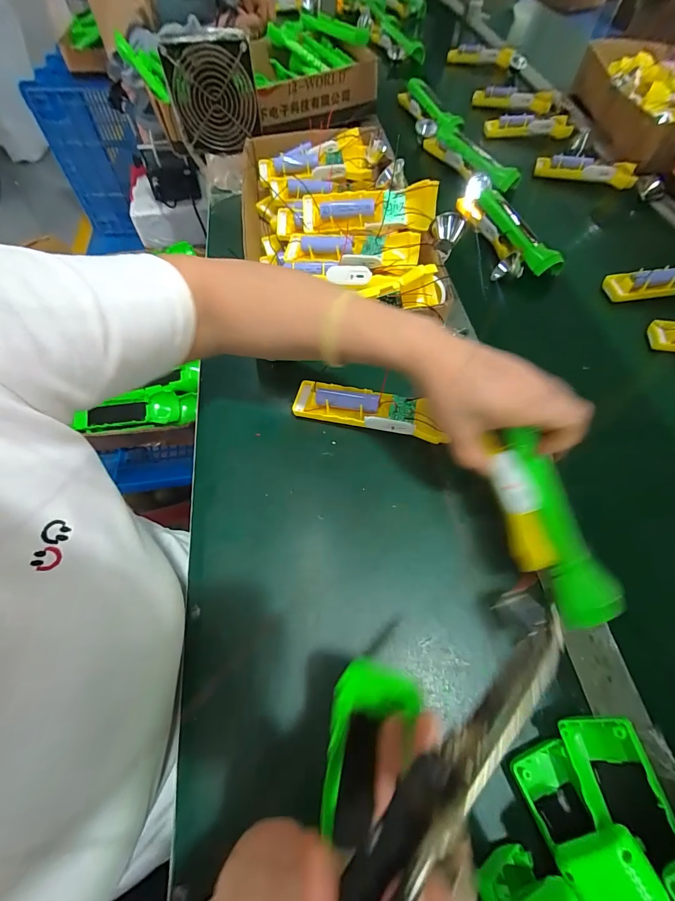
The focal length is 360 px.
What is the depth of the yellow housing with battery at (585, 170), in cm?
64.2
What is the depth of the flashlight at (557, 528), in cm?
27.0
